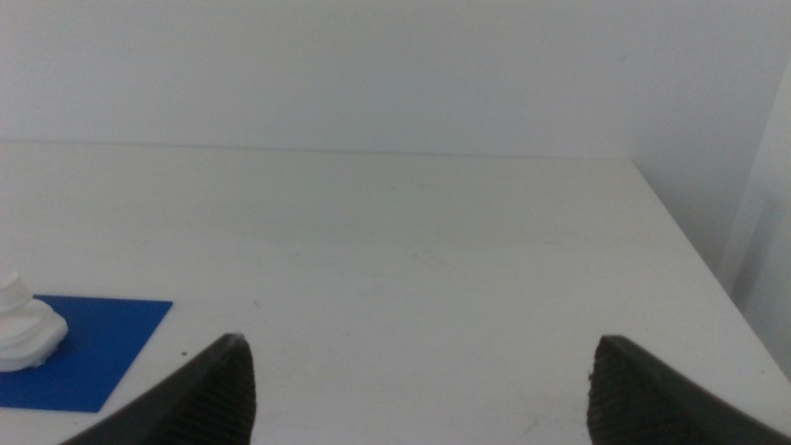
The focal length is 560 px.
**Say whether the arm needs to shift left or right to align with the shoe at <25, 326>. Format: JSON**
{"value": "left"}

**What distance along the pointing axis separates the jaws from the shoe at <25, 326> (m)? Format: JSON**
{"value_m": 0.186}

